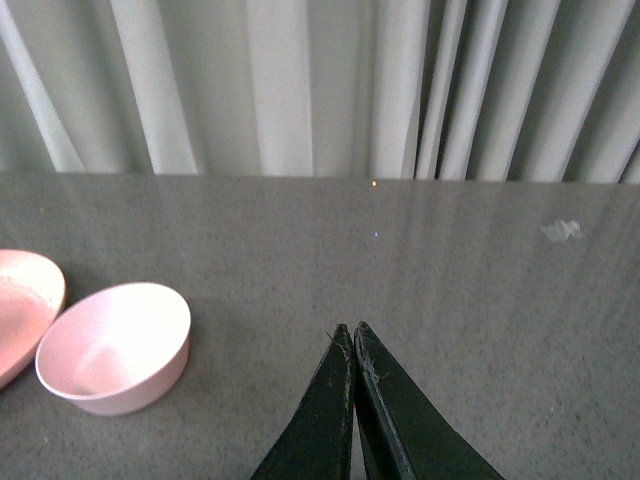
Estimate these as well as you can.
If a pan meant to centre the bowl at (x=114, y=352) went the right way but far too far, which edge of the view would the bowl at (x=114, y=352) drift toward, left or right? right
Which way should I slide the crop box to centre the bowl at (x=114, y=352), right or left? left
